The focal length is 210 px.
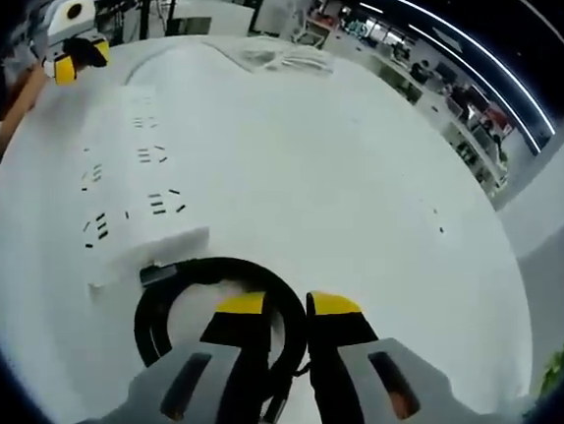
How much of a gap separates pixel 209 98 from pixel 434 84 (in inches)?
126.57

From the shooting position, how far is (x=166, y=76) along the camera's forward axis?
24.4 centimetres

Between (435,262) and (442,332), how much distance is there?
3.73 inches

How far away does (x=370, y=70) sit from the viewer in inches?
79.95

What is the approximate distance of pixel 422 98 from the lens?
1.512m

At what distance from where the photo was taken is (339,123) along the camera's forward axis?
302mm

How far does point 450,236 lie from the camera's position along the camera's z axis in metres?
0.255

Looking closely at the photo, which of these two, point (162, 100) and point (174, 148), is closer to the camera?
point (174, 148)

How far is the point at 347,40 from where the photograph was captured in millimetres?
1896

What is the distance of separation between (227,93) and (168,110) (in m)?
0.093

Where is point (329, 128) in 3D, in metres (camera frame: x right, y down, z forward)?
(0.070, -0.123, 0.283)

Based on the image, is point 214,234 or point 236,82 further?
point 236,82

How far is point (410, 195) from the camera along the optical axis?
0.266 meters

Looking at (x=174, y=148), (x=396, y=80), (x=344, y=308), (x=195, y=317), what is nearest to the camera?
(x=344, y=308)

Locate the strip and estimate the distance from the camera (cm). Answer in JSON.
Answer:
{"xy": [144, 160], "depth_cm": 12.6}

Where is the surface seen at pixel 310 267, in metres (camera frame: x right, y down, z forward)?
(0.022, 0.044, 0.161)

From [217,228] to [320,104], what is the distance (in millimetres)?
282

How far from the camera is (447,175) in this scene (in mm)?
384
